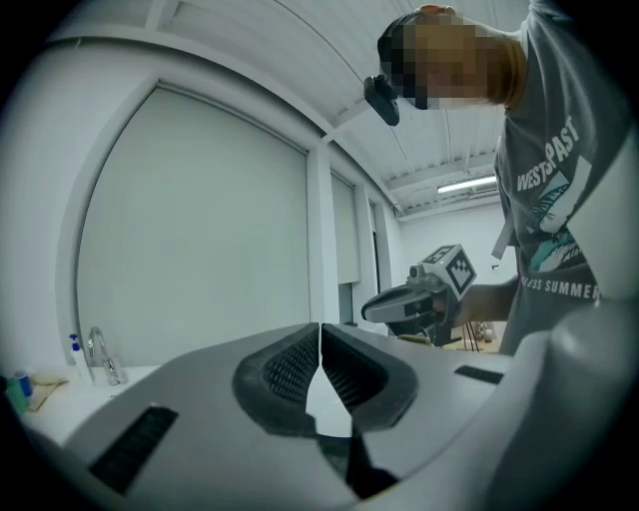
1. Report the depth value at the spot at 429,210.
3.02 m
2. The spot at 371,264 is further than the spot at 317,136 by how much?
0.60 m
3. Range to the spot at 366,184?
2.19 m
